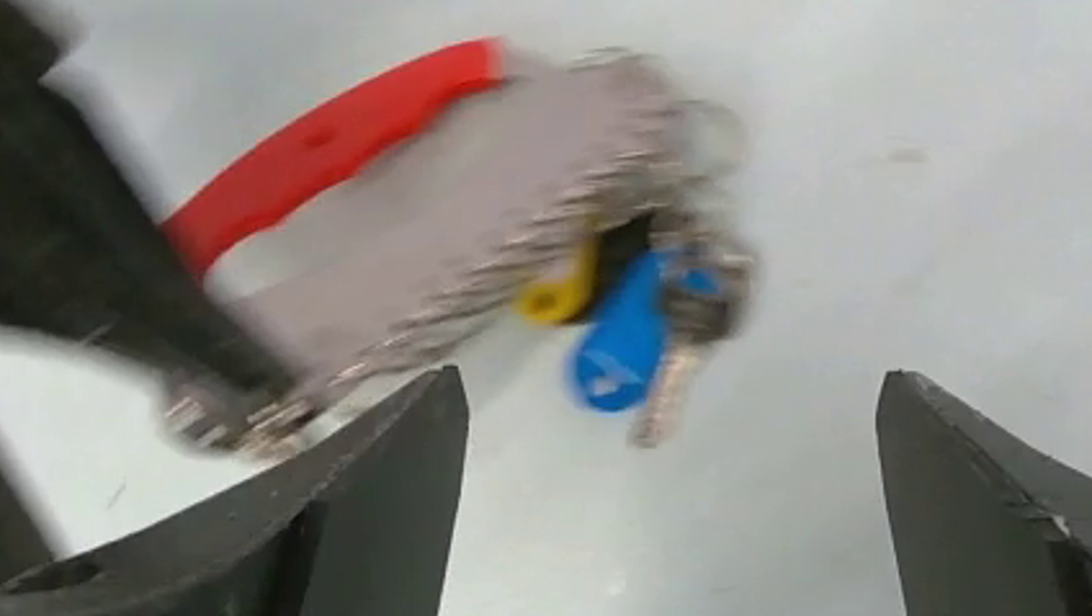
**Question:** To make the red curved grip bump the blue tag near <619, 356> by a sideways shove, should the shove go leftward or rightward, as the camera sees it?
**Answer:** Rightward.

**Question:** If this photo were mirrored left-to-right, would the red curved grip appear on the right or left of the blue tag near <619, 356>?
**Answer:** Right.

**Question:** In pixel coordinates with the origin at the top-left and y increasing downward, which has the larger y value: the blue tag near <619, 356> or the red curved grip?
**Answer:** The blue tag.

